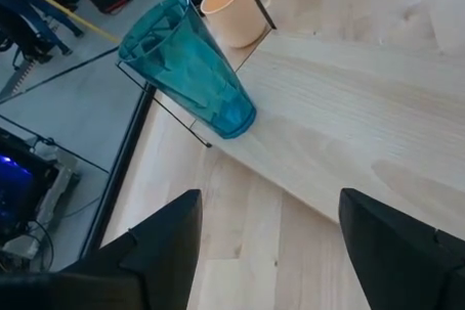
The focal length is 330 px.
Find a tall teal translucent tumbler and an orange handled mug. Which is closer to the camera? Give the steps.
Tall teal translucent tumbler: at (170, 51), depth ≈ 30.0 cm
Orange handled mug: at (229, 7), depth ≈ 51.4 cm
Comparison: 30.0 < 51.4
Answer: tall teal translucent tumbler
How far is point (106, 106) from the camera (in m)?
2.62
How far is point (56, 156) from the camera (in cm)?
224.1
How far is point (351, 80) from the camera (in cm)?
36.3
